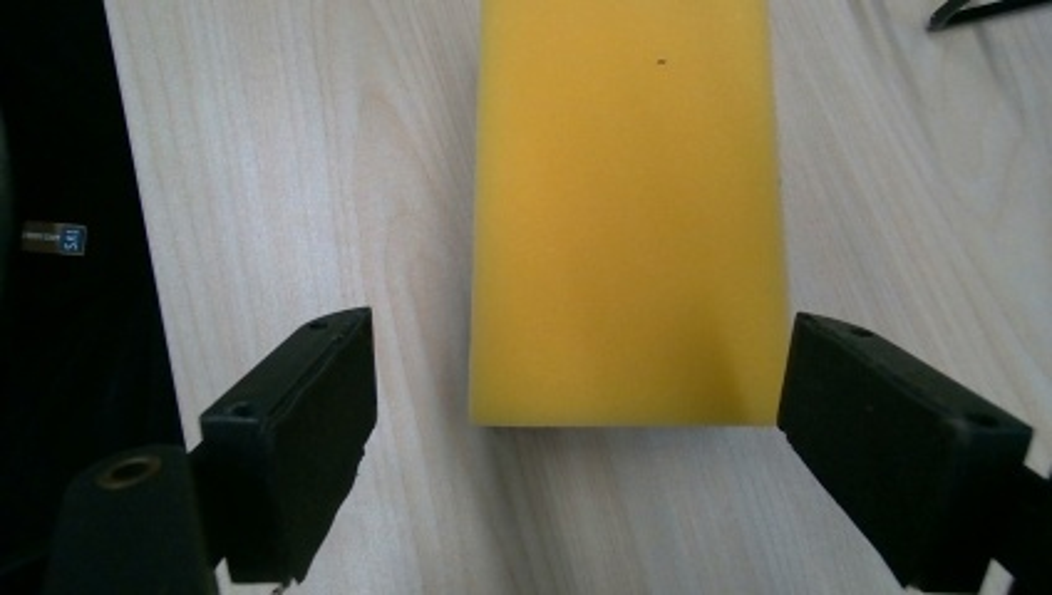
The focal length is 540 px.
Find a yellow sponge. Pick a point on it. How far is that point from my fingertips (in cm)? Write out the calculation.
Where the fingertips would meet: at (567, 328), depth ~ 11.2 cm
Yellow sponge: at (628, 311), depth ~ 11.5 cm
Ahead = object depth - fingertip depth = 11.5 - 11.2 = 0.3 cm
Right of the fingertips ~ 1.3 cm
Down from the fingertips ~ -0.4 cm
Distance = sqrt(ahead**2 + right**2 + down**2) = sqrt(0.3**2 + 1.3**2 + (-0.4)**2) = 1.4 cm
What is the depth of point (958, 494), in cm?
6.2
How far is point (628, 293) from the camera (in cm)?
11.6
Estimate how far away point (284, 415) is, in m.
0.062
